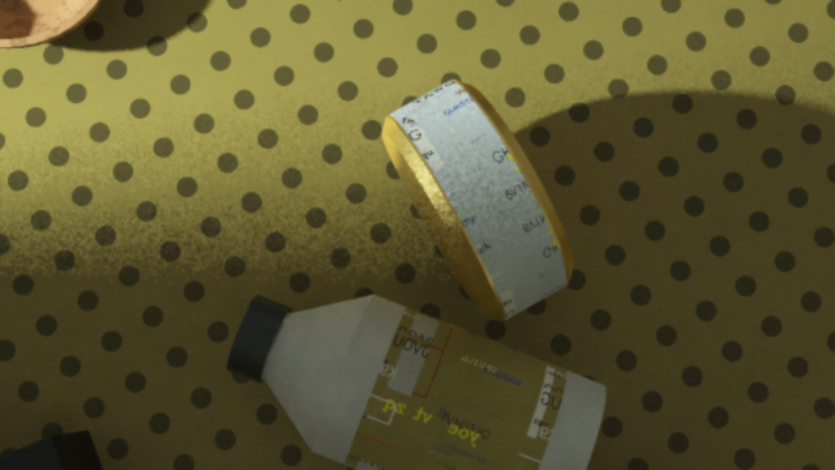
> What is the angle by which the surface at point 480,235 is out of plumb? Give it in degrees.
71
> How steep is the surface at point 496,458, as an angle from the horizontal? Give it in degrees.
14
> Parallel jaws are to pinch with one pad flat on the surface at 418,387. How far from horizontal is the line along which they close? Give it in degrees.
81
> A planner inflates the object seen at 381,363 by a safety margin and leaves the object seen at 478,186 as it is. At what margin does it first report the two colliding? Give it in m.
0.007
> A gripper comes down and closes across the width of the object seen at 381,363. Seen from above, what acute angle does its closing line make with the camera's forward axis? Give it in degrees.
21
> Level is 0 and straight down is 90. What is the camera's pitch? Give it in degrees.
83
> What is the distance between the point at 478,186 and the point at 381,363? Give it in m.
0.070
